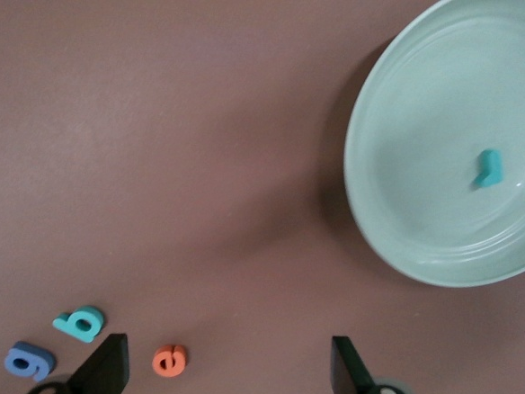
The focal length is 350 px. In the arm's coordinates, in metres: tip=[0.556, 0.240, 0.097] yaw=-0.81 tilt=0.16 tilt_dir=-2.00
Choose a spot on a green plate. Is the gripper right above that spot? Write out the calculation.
Green plate: at (449, 94)
Spot straight below the gripper: (231, 261)
Offset right in the image ≈ 0.152 m
Offset up in the image ≈ 0.119 m
Image right, in the arm's axes = (cos(yaw), sin(yaw)) = (cos(-0.81), sin(-0.81)) = (0.689, -0.724)
Image up, in the arm's axes = (-sin(yaw), cos(yaw)) = (0.724, 0.689)
Move = offset right × image right + offset up × image up = 0.152 × (0.689, -0.724) + 0.119 × (0.724, 0.689) = (0.191, -0.028) m
New position = tip + move = (0.556, 0.240) + (0.191, -0.028) = (0.747, 0.212) m
Length of the move = √(0.191² + (-0.028)²) = 0.193 m
Lined up (within 0.02 m)? 0.193 ≥ 0.02, so no
